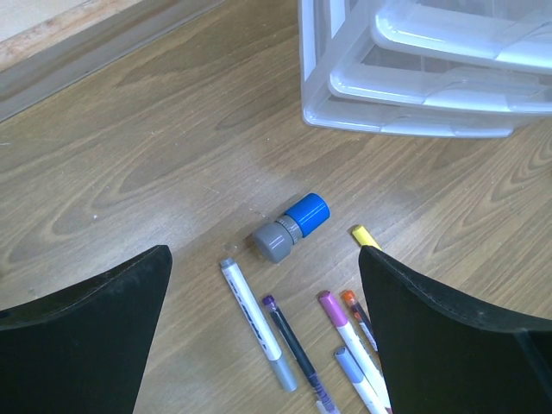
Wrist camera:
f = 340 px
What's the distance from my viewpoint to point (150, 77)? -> 28.7 cm.
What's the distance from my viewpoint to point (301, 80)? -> 31.6 cm.
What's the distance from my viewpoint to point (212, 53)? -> 30.2 cm.
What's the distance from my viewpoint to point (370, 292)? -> 13.6 cm.
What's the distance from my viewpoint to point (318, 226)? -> 30.8 cm.
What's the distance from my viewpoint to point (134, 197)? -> 27.4 cm.
